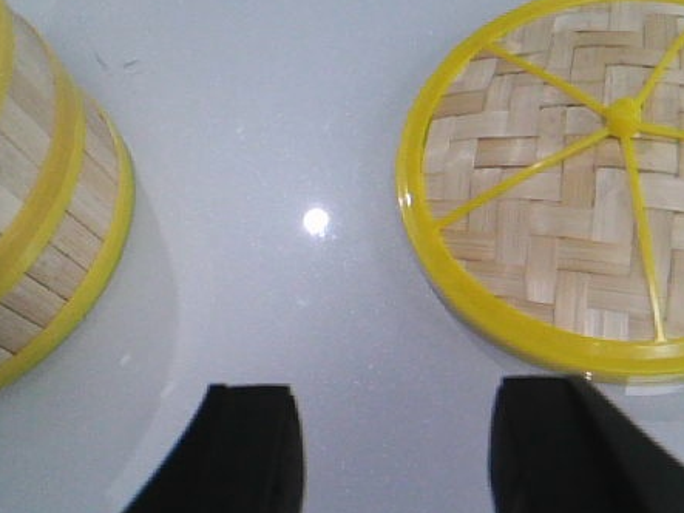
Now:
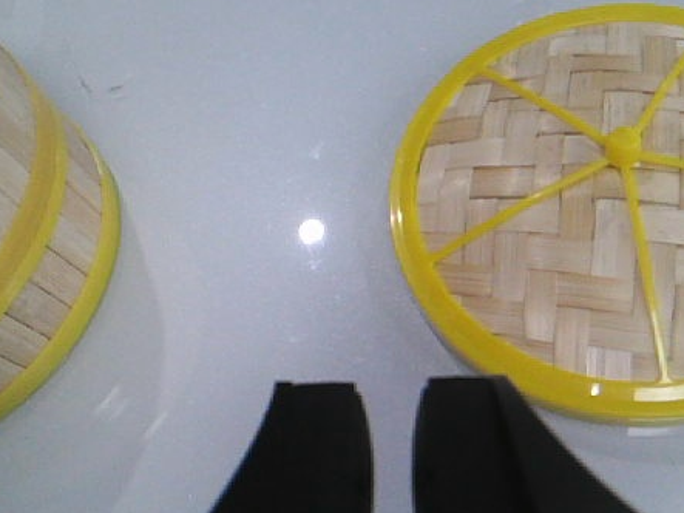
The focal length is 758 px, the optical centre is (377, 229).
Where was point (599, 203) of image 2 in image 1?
[600, 172]
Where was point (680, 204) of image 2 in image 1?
[678, 173]
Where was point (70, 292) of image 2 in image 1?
[87, 256]
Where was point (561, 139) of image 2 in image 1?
[563, 111]
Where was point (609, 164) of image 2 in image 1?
[609, 135]
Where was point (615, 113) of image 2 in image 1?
[616, 87]
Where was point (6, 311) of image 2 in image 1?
[27, 271]
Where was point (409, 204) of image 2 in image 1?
[416, 174]
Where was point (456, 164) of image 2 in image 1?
[461, 136]
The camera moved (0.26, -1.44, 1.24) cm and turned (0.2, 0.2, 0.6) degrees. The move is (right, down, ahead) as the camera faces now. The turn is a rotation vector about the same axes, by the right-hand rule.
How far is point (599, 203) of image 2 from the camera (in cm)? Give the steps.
Match in image 1: (600, 172)
Lens distortion: small
With the camera's turn undone = (600, 172) rotated by (-0.2, -0.2, -0.6) degrees = (596, 172)
Shift in y = 172 - 203 = -31 px
Pixels from centre = 172 - 229 = -57 px
Depth = (focal length · move down - pixels from centre · move ahead) / shift = (758 · (-1.44) - (-57) · 1.24) / (-31) = (-1091.52 - (-70.68)) / (-31) = -1020.84 / (-31) = 32.9 cm
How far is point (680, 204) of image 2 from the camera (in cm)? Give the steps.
Match in image 1: (678, 173)
Lens distortion: small
With the camera's turn undone = (678, 173) rotated by (-0.2, -0.2, -0.6) degrees = (674, 173)
Shift in y = 173 - 204 = -31 px
Pixels from centre = 173 - 229 = -56 px
Depth = (focal length · move down - pixels from centre · move ahead) / shift = (758 · (-1.44) - (-56) · 1.24) / (-31) = (-1091.52 - (-69.44)) / (-31) = -1022.08 / (-31) = 33.0 cm
